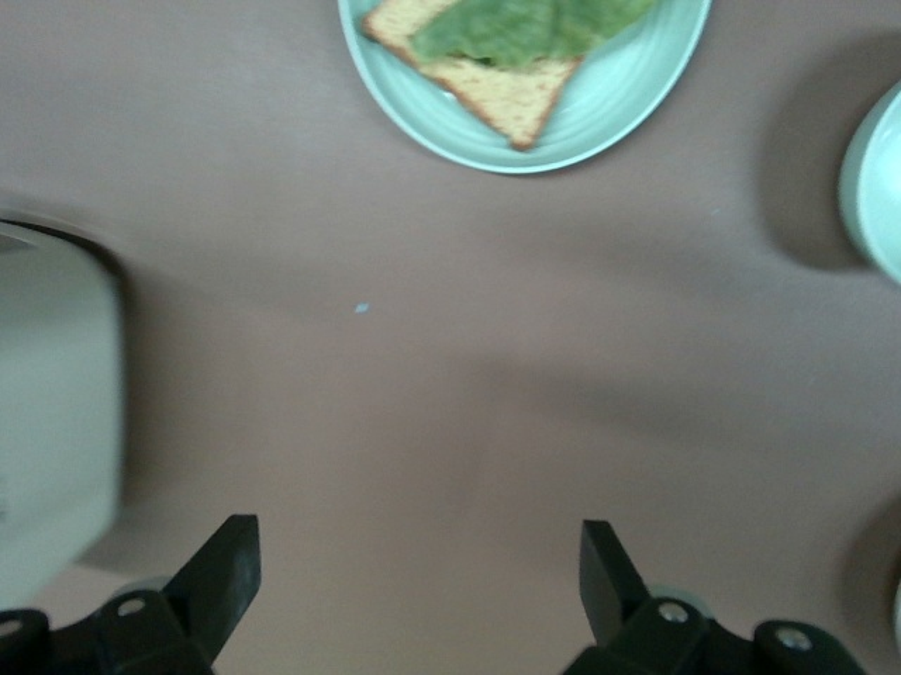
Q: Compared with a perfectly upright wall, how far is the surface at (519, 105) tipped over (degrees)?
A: 83
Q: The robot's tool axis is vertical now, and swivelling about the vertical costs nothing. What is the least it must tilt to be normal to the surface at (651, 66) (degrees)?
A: 29
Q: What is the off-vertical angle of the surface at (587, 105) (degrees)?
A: 82
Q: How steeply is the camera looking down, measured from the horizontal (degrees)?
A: 72
